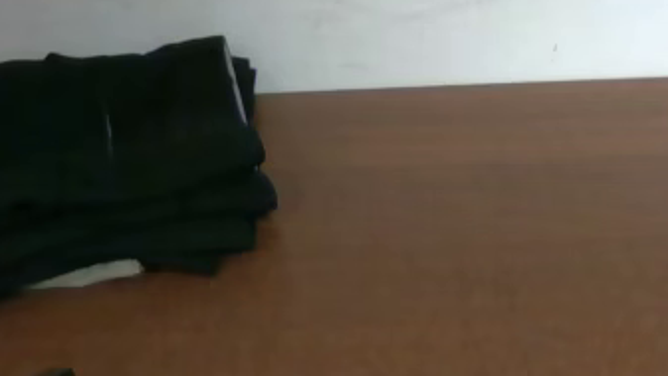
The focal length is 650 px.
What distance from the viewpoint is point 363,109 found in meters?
0.586

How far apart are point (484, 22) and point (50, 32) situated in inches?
16.09

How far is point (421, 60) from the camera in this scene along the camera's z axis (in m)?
0.610

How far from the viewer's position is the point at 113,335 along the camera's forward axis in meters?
0.369

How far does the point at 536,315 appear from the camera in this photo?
0.345 m

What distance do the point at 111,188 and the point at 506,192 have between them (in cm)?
26.3

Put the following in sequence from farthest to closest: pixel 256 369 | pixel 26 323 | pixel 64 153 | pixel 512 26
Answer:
1. pixel 512 26
2. pixel 64 153
3. pixel 26 323
4. pixel 256 369

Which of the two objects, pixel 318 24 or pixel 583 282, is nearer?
pixel 583 282

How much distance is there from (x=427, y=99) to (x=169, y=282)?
0.301 metres

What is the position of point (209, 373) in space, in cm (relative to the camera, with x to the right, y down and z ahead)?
(-6.2, 9.4, 33.7)

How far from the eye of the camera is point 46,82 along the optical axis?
551 millimetres

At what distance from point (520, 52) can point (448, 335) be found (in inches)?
13.78

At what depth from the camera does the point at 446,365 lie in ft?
1.058

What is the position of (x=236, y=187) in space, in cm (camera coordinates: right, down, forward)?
(-6.2, -0.1, 43.3)

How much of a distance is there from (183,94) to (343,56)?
0.171 m

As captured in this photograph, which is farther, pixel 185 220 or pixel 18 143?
pixel 18 143

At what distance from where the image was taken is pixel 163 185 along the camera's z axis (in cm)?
42.3

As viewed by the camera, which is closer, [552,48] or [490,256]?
[490,256]

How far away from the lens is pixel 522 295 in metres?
0.358

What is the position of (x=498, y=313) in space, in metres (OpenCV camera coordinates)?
(0.091, 0.069, 0.350)

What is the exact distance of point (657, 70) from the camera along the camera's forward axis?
0.590 m

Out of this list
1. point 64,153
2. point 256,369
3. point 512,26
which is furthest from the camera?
point 512,26

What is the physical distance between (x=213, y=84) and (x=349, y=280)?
219 mm
